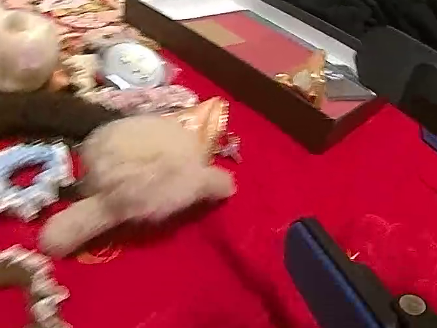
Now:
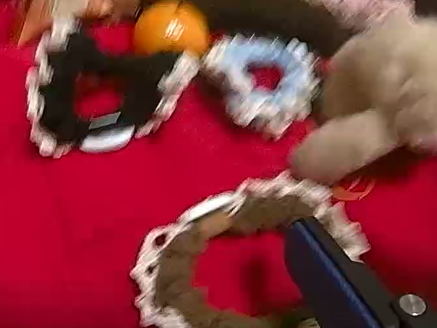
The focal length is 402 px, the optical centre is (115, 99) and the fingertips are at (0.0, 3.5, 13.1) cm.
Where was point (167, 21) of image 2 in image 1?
out of view
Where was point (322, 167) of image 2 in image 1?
[55, 241]
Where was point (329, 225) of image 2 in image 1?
[33, 283]
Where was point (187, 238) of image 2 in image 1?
out of view
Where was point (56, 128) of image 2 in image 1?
out of view
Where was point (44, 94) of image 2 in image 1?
out of view
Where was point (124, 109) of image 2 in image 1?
out of view
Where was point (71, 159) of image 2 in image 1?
out of view
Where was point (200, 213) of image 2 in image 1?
out of view
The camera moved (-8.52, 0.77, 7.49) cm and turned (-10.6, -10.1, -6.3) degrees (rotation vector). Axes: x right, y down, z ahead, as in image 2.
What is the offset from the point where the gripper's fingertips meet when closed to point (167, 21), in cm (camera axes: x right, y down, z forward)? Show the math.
In image 1: out of view, so can't triangulate
Estimated depth ≈ 19.8 cm
Right of the camera = (x - centre x) · depth / focal length = (167 - 115) · 19.8 / 402 = 2.6 cm
Down from the camera = (y - centre y) · depth / focal length = (21 - 99) · 19.8 / 402 = -3.8 cm
Offset = (right, down, depth) - fingertips = (2.6, -3.8, 19.8) - (0.0, 3.5, 13.1) = (2.6, -7.3, 6.7) cm
Would closing now pinch that exact spot? no
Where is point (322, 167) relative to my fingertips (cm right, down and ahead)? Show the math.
In image 1: (55, 241)
Lens distortion: too large to triangulate
Estimated depth ≈ 14.6 cm
Right of the camera ≈ 8.4 cm
Down from the camera ≈ 2.7 cm
Offset = (right, down, depth) - fingertips = (8.4, 2.7, 14.6) - (0.0, 3.5, 13.1) = (8.4, -0.8, 1.5) cm
Would closing now pinch that exact spot? no
